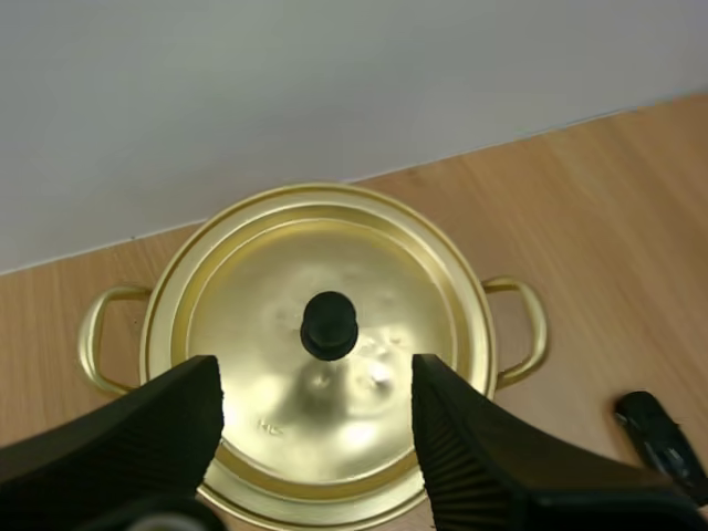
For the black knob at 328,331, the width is 0.9 inches.
